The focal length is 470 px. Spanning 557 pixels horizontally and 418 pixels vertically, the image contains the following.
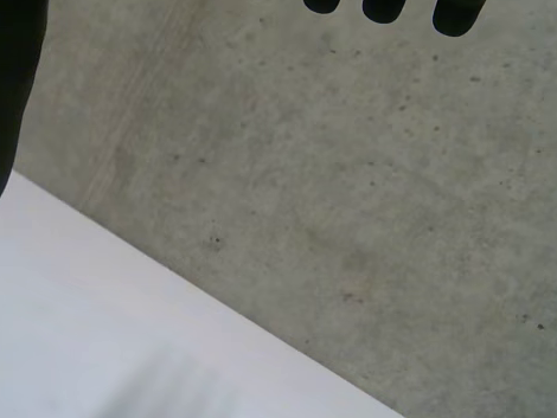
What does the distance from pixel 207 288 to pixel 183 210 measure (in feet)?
0.40

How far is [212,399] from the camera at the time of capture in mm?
476

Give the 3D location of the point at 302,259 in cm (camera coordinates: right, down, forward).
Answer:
(3.3, 7.2, 68.0)

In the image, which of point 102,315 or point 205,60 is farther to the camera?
point 205,60

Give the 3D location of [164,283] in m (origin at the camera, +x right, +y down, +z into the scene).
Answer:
(-0.160, 0.104, 0.647)

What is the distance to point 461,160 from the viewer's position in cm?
63.6

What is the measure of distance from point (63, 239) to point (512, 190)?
59.1 centimetres

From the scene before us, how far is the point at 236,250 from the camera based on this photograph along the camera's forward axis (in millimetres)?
688

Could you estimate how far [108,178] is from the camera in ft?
2.27

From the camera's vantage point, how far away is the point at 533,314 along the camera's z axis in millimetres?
658

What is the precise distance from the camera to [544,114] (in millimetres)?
617

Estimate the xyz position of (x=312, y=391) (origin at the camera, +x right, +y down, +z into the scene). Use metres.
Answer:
(0.041, 0.230, 0.611)

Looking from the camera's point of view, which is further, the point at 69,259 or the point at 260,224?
the point at 260,224

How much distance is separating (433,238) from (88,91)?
0.54 meters

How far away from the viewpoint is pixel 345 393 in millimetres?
657

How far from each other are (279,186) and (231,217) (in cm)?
8.3

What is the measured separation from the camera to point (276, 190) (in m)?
0.67

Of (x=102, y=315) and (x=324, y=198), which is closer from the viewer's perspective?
(x=102, y=315)

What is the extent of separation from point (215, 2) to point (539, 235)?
0.54 metres

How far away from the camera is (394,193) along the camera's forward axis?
65.2 centimetres
